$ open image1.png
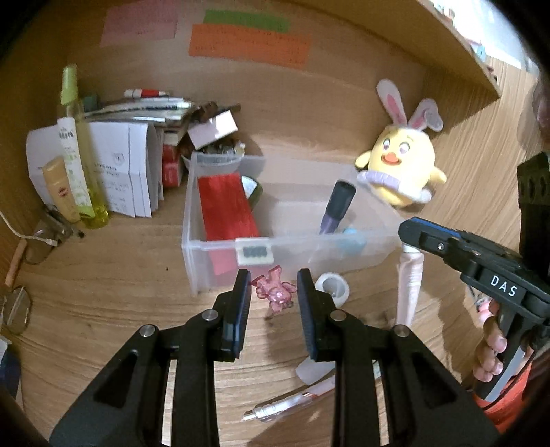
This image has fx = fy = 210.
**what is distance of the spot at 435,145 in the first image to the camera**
Along the camera's viewing axis, the spot at 435,145 in the first image is 0.363 meters out.

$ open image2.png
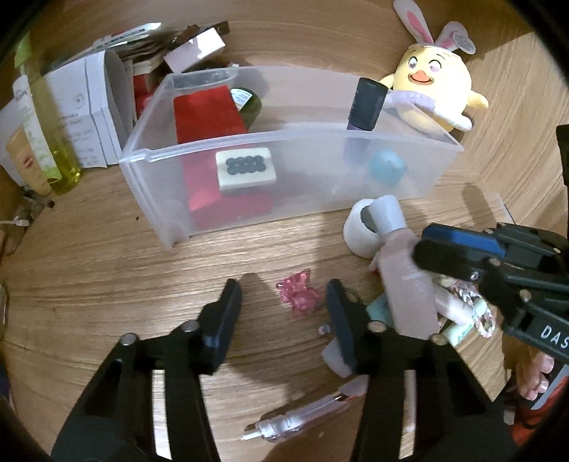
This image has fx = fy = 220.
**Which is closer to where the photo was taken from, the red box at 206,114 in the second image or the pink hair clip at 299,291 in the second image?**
Between the pink hair clip at 299,291 in the second image and the red box at 206,114 in the second image, the nearer to the camera turns out to be the pink hair clip.

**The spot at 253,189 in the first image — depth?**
The image puts the spot at 253,189 in the first image at a depth of 0.264 meters.

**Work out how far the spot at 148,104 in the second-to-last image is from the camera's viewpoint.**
Judging by eye, the spot at 148,104 in the second-to-last image is 0.214 meters from the camera.

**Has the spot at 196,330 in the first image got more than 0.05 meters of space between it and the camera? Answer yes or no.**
yes

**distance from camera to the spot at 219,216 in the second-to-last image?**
The range from the camera to the spot at 219,216 in the second-to-last image is 0.223 meters.

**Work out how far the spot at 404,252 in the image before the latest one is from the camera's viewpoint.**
The camera depth at the spot at 404,252 in the image before the latest one is 0.149 meters.

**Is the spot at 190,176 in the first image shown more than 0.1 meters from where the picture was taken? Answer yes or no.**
yes

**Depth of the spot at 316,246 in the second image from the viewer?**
The distance between the lens and the spot at 316,246 in the second image is 0.153 meters.

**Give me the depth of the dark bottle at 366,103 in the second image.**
The estimated depth of the dark bottle at 366,103 in the second image from the camera is 0.149 meters.

